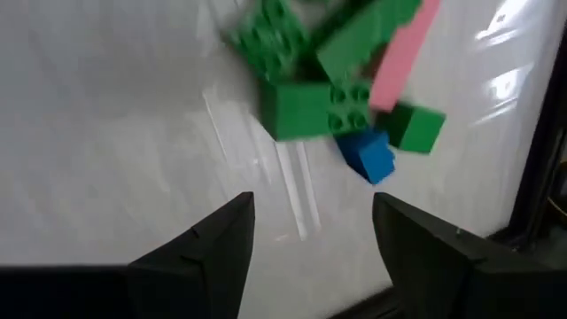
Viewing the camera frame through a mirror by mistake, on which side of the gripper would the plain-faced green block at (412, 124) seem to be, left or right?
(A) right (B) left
B
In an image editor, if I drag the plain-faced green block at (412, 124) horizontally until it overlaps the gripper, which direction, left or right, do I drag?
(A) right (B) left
B
